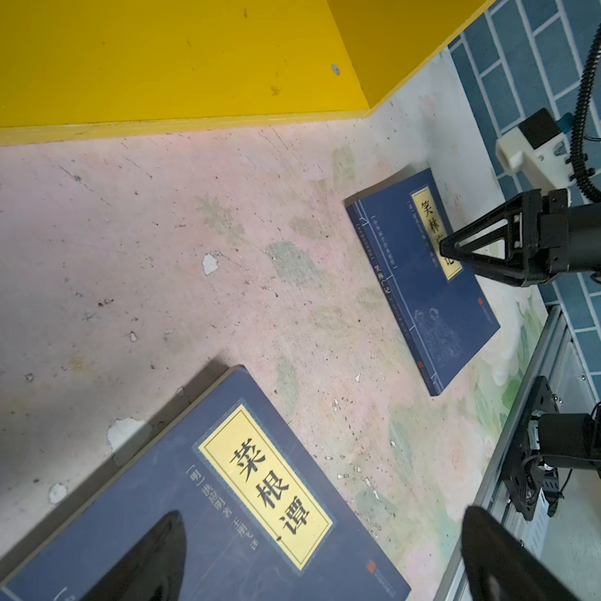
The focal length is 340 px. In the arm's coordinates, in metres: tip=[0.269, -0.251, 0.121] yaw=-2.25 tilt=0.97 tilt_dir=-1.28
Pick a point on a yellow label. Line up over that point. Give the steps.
Yellow label: pixel (240, 452)
Where the gripper would land: (191, 486)
Gap right in the image ≈ 0.024 m
Gap up in the image ≈ 0.014 m
Image right, in the arm's axes = (cos(yaw), sin(yaw)) = (cos(-2.25), sin(-2.25)) = (-0.628, -0.778)
Image up, in the arm's axes = (-sin(yaw), cos(yaw)) = (0.778, -0.628)
Move = gap right × image right + gap up × image up = 0.024 × (-0.628, -0.778) + 0.014 × (0.778, -0.628) = (-0.004, -0.027) m
Goal = tip + move = (0.269, -0.251) + (-0.004, -0.027) = (0.265, -0.278) m
Length of the move = √((-0.004)² + (-0.027)²) = 0.027 m
Lined up already (within 0.02 m)? 0.027 ≥ 0.02, so no
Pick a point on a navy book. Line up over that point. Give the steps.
Navy book: pixel (430, 286)
Where the gripper would land: (191, 486)
Gap right in the image ≈ 0.220 m
Gap up in the image ≈ 0.154 m
Image right, in the arm's axes = (cos(yaw), sin(yaw)) = (cos(-2.25), sin(-2.25)) = (-0.628, -0.778)
Image up, in the arm's axes = (-sin(yaw), cos(yaw)) = (0.778, -0.628)
Move = gap right × image right + gap up × image up = 0.220 × (-0.628, -0.778) + 0.154 × (0.778, -0.628) = (-0.018, -0.268) m
Goal = tip + move = (0.269, -0.251) + (-0.018, -0.268) = (0.251, -0.519) m
Length of the move = √((-0.018)² + (-0.268)²) = 0.269 m
Lined up already (within 0.02 m)? 0.269 ≥ 0.02, so no
